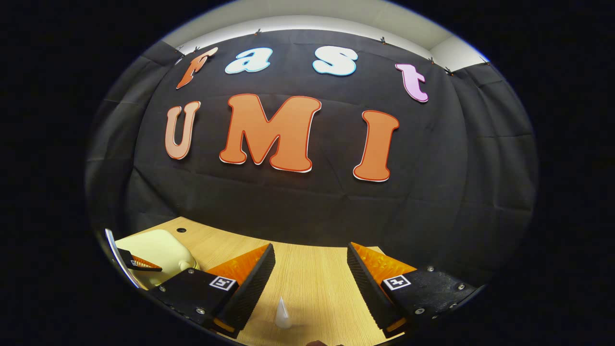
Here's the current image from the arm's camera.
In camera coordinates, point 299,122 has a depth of 51.5 cm.
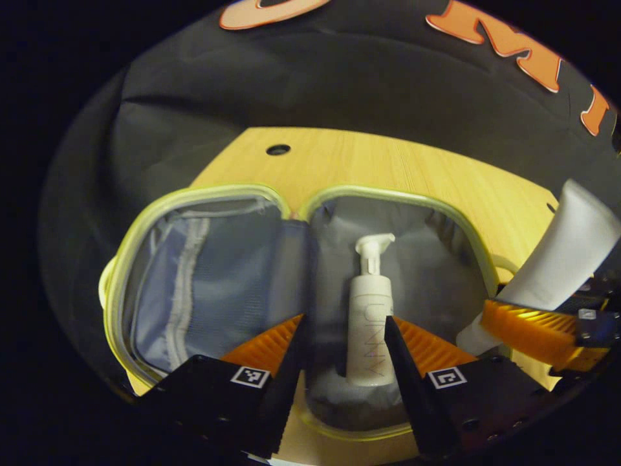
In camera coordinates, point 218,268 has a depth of 19.8 cm.
